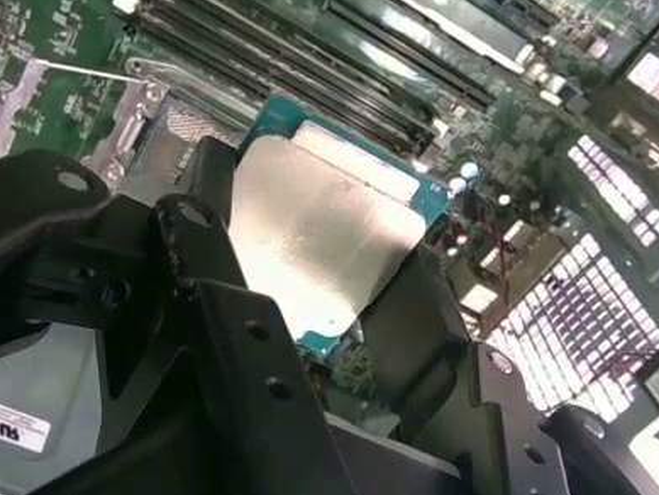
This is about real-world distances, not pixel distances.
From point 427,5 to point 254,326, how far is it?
17.3 cm

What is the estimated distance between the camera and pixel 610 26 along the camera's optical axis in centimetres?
30.6

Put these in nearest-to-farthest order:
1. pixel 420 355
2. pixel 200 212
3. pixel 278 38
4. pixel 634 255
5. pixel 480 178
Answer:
pixel 200 212
pixel 420 355
pixel 634 255
pixel 278 38
pixel 480 178

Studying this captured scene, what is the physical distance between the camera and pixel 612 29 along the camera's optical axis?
30.7 cm

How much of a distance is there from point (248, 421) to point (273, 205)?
2.90 inches

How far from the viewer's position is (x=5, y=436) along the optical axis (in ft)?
0.847

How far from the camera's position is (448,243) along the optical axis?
35.4 cm

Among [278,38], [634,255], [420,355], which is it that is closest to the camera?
[420,355]

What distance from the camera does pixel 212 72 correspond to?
301mm

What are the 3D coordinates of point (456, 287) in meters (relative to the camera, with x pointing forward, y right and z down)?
(0.355, 0.065, 0.021)

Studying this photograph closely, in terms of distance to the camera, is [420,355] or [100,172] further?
[100,172]

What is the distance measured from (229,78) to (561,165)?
160 mm

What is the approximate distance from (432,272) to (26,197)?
0.085 meters

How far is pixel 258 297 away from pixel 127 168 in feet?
0.819

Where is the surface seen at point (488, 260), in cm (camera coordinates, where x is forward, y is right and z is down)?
(35.1, 8.0, 0.7)

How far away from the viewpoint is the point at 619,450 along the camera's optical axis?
0.363 feet

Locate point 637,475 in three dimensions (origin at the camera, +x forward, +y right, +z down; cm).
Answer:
(10.5, 4.7, 3.5)

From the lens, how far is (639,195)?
0.880 ft

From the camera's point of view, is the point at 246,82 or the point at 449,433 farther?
the point at 246,82

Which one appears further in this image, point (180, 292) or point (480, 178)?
point (480, 178)

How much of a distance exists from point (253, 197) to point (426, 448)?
0.059 m

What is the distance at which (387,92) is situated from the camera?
313 mm

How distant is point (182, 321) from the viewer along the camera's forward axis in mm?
88
